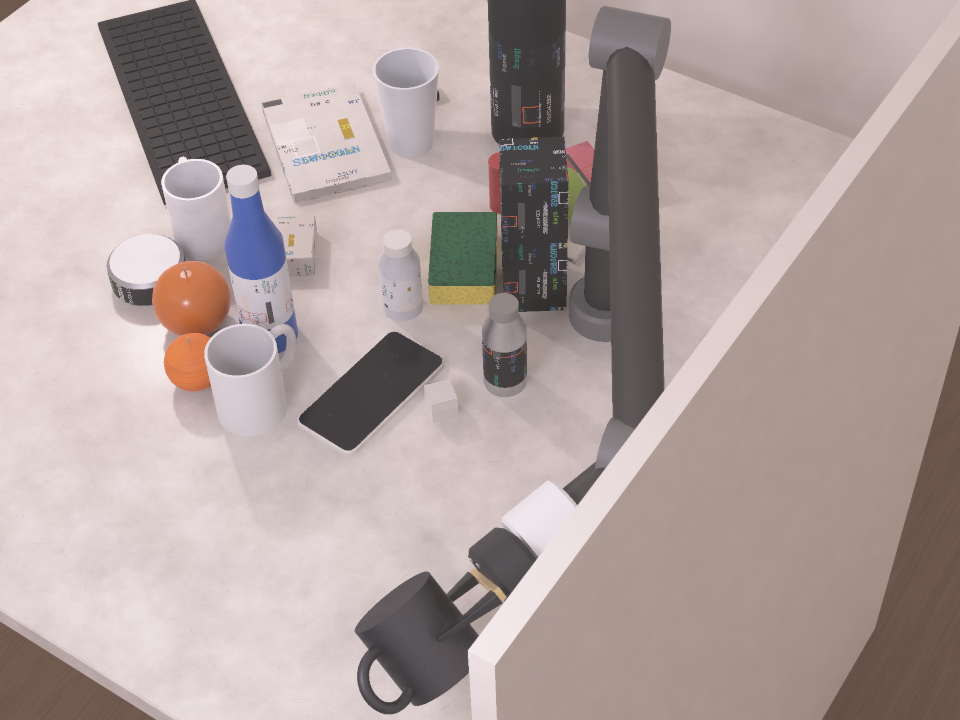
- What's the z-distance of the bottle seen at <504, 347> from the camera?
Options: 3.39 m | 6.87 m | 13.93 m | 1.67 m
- 1.67 m
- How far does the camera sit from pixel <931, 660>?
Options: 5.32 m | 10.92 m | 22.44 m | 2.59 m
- 2.59 m
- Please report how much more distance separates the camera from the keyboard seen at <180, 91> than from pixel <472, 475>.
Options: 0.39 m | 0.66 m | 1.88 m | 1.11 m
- 0.39 m
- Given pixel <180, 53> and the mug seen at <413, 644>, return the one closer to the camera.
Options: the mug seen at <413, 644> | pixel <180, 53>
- the mug seen at <413, 644>
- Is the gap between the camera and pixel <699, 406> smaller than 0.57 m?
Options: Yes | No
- No
